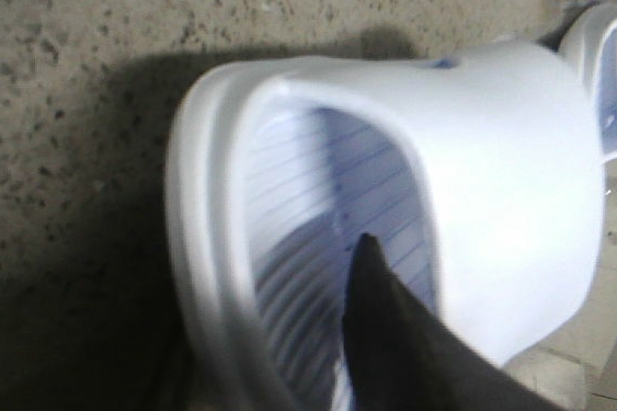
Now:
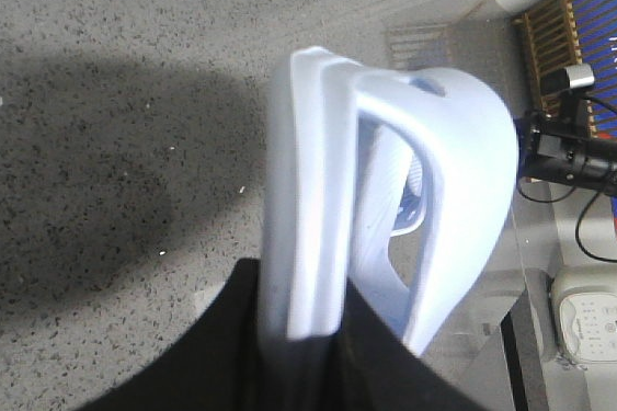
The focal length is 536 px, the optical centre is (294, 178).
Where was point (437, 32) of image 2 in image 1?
out of view
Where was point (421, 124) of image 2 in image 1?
moved
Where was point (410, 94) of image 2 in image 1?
moved
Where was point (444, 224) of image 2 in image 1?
moved
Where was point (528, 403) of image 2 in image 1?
out of view
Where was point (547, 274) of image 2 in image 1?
out of view
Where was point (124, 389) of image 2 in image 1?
on the gripper
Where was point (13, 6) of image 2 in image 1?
out of view
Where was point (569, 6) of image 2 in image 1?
out of view
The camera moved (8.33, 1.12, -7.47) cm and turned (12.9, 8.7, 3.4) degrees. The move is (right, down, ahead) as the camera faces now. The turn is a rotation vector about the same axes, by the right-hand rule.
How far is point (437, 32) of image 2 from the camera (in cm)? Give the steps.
In image 1: out of view, so can't triangulate
Estimated depth ≈ 83.4 cm
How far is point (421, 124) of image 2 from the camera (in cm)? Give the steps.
In image 1: it moved, so can't triangulate
Estimated depth ≈ 13.0 cm
